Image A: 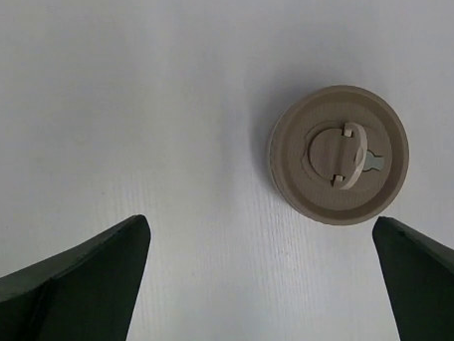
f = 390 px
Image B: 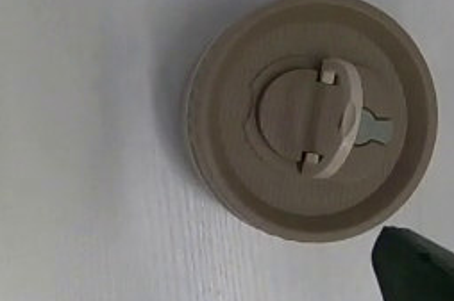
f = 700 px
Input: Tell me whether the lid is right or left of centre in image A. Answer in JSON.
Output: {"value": "right"}
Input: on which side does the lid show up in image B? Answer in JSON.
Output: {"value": "right"}
